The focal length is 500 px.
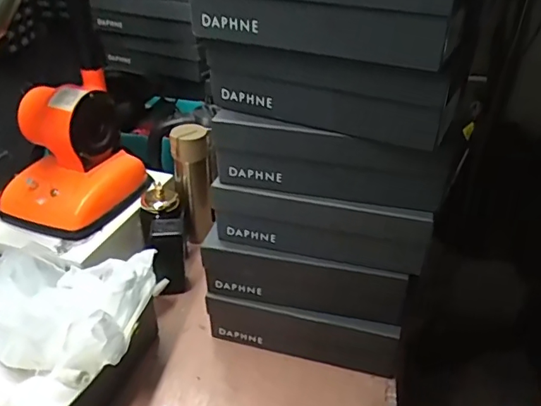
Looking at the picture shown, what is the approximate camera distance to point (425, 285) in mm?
1042

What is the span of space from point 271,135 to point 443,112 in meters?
0.207

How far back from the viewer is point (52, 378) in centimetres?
67.1

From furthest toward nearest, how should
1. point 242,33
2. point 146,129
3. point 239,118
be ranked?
point 146,129 → point 239,118 → point 242,33

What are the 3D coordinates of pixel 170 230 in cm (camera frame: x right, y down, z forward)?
(-16.1, 4.5, 83.1)

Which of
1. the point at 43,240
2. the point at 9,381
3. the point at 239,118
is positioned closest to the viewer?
the point at 239,118

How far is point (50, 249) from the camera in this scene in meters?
0.812

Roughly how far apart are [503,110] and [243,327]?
0.645m

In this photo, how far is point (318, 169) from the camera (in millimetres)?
624

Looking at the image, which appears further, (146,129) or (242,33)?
(146,129)

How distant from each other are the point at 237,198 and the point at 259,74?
172 mm

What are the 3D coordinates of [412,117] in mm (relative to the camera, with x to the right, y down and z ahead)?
(161, -96, 559)

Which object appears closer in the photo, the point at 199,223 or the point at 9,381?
the point at 9,381

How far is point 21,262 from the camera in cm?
79.4

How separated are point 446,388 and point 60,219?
812 millimetres

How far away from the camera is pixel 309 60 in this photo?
0.548 metres

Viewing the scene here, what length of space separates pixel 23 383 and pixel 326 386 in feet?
1.339

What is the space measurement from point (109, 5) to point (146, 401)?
34.98 inches

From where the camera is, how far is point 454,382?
1.014 metres

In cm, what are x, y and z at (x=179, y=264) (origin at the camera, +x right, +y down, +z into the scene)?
(-15.3, 10.4, 86.5)

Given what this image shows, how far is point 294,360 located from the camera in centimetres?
77.9

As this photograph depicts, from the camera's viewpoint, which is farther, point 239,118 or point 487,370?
point 487,370

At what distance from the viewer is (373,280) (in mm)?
678
